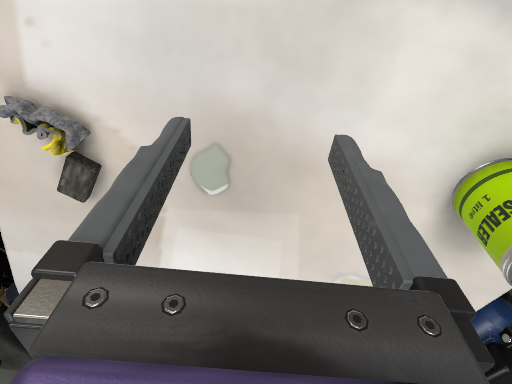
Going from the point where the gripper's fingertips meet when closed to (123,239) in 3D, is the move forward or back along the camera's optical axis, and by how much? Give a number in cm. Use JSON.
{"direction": "back", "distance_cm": 8.1}

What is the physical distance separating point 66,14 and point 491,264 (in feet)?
2.51

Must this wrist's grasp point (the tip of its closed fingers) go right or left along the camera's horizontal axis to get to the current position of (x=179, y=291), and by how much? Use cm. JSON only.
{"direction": "left", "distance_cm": 1.9}

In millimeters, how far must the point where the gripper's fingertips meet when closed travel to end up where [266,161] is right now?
266

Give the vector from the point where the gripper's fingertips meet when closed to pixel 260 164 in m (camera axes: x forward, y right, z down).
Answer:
(0.269, 0.004, -0.011)

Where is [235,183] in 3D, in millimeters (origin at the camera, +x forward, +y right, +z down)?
(459, -33, -14)

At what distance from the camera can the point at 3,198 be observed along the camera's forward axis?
513 mm

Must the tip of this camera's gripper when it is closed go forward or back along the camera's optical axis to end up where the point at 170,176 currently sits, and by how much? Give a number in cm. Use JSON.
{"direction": "back", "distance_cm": 3.6}

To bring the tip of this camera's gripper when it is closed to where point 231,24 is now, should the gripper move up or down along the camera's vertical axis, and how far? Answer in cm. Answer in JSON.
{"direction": "up", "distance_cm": 16.1}

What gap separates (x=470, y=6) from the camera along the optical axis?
305 millimetres

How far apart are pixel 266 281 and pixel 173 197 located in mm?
445

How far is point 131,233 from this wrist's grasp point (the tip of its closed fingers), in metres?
0.10

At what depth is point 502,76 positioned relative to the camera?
340 mm

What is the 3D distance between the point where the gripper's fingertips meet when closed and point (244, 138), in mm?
250

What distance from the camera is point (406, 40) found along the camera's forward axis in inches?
12.77

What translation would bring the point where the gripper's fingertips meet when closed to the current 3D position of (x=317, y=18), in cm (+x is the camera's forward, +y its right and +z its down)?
(15.2, 6.5, -16.2)

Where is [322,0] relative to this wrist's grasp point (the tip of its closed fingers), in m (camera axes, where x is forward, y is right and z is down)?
(0.142, 0.068, -0.175)

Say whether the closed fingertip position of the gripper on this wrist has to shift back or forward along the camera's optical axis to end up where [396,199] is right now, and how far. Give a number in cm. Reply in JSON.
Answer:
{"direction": "back", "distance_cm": 5.2}

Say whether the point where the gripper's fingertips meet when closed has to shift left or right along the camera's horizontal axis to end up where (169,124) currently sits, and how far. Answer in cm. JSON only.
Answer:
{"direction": "left", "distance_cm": 4.8}

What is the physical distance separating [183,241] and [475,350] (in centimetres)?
52.1
